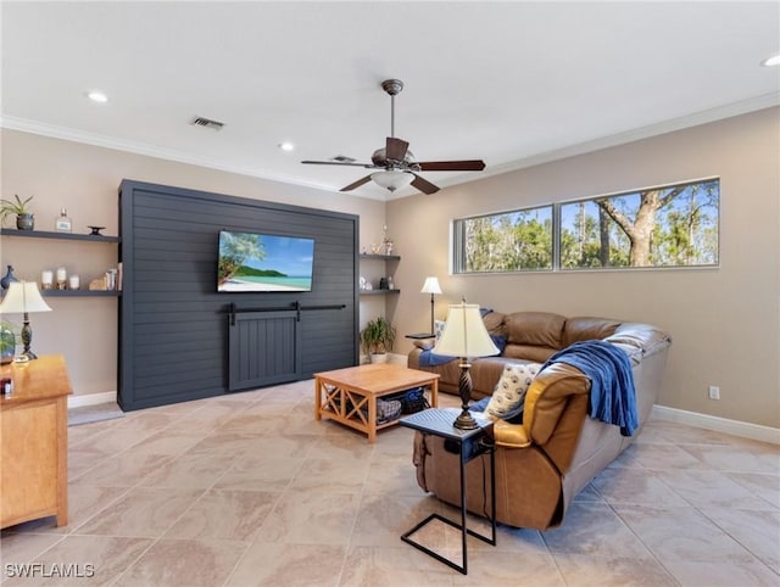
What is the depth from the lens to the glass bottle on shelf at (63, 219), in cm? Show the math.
Opposite edges: (63, 208), (63, 232)
Actual size across the view ≈ 24.9 cm
Size in the image = 232 - 208 = 24 px
Focal length ≈ 390 px
Distance from the camera = focal length · actual size / size in the image = 390 · 24.9 / 24 = 404.6 cm
